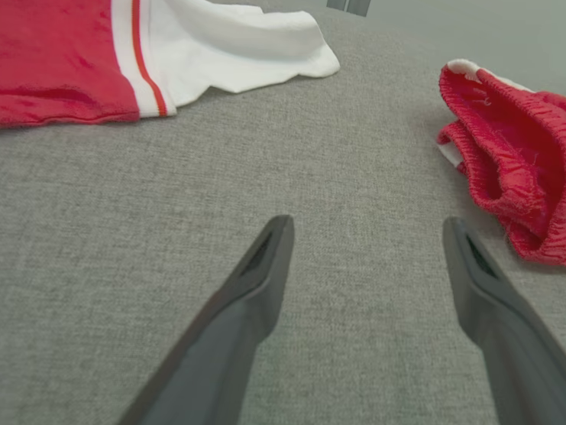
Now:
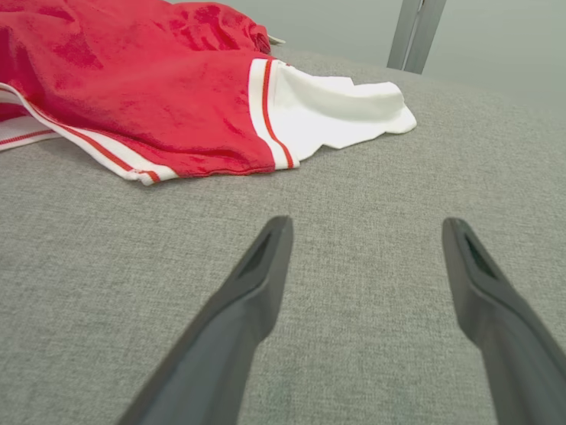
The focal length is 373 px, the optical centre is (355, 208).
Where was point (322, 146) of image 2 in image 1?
[211, 88]
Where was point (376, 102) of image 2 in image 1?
[288, 35]
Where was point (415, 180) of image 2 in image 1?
[331, 133]
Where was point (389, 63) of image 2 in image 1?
[329, 4]
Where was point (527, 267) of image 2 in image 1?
hidden
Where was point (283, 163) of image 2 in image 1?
[151, 109]
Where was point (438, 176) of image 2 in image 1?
[359, 130]
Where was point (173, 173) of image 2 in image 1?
out of view
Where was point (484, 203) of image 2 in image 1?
[412, 162]
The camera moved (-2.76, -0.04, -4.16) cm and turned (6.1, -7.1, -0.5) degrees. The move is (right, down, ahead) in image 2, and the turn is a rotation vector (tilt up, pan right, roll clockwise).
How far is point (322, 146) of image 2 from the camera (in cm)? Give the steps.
Match in image 1: (211, 88)
Lens distortion: small
With the camera's turn undone = (211, 88) rotated by (-6.1, 7.1, 0.5) degrees = (266, 133)
Disparity in x = 266 − 322 = -56 px
Pixels from centre = 266 − 355 = -89 px
Depth = (focal length × move right − pixels from centre × move ahead) / disparity = (373 × (-2.76) − (-89) × (-4.16)) / (-56) = (-1029.48 − 370.24) / (-56) = -1399.72 / (-56) = 25.0 cm
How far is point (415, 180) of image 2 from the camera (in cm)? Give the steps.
Match in image 1: (331, 133)
Lens distortion: small
With the camera's turn undone = (331, 133) rotated by (-6.1, 7.1, 0.5) degrees = (378, 174)
Disparity in x = 378 − 415 = -37 px
Pixels from centre = 378 − 355 = 23 px
Depth = (focal length × move right − pixels from centre × move ahead) / disparity = (373 × (-2.76) − 23 × (-4.16)) / (-37) = (-1029.48 − (-95.68)) / (-37) = -933.8 / (-37) = 25.2 cm
